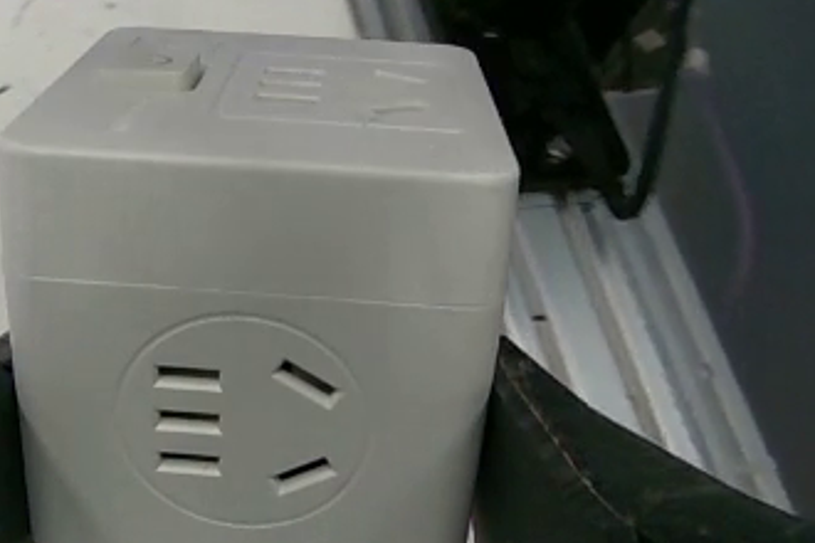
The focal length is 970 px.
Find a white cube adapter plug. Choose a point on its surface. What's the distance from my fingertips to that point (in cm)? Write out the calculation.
Where the fingertips would meet: at (257, 352), depth ≈ 14.9 cm
White cube adapter plug: at (258, 228), depth ≈ 10.4 cm
Forward = object depth - fingertip depth = 10.4 - 14.9 = -4.5 cm
Right of the fingertips ≈ 0.2 cm
Down from the fingertips ≈ -1.8 cm
Straight-line distance = sqrt(forward^2 + right^2 + down^2) = sqrt((-4.5)^2 + 0.2^2 + (-1.8)^2) = 4.9 cm
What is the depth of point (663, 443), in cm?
36.1
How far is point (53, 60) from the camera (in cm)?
38.3
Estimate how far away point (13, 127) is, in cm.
10.7
